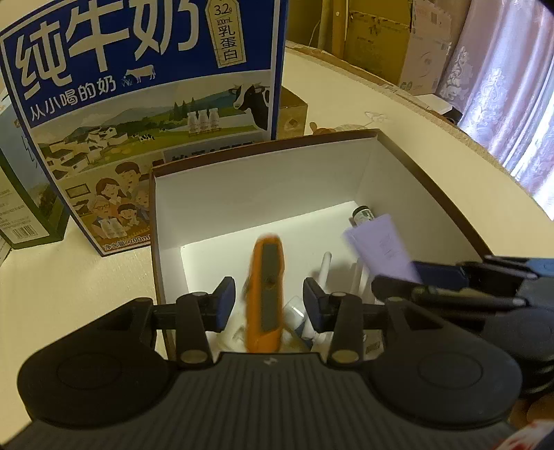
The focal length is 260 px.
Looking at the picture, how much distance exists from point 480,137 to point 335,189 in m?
1.40

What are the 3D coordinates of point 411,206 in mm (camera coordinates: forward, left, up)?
(244, -150, 14)

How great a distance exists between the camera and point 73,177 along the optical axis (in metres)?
0.18

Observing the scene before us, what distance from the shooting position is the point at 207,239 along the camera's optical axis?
0.972 ft

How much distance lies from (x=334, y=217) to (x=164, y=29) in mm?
281

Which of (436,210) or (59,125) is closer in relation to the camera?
(59,125)

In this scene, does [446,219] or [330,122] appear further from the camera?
[330,122]

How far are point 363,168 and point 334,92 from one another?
0.41 meters

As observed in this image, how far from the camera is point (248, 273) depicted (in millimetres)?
273

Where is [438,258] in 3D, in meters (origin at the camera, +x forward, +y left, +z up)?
(0.219, -0.171, -0.039)

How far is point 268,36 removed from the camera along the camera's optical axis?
0.16m

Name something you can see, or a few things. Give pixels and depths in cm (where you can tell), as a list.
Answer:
- orange utility knife [266, 290]
- tall blue milk carton [138, 114]: 17.0 cm
- white box [262, 187]: 26.4 cm

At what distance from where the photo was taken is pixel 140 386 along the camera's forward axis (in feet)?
0.15

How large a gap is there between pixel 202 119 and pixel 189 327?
17.1cm

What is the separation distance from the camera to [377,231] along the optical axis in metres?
0.20

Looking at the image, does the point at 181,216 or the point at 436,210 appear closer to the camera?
the point at 436,210

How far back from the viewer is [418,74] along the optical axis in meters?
0.73

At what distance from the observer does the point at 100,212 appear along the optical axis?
8.79 inches
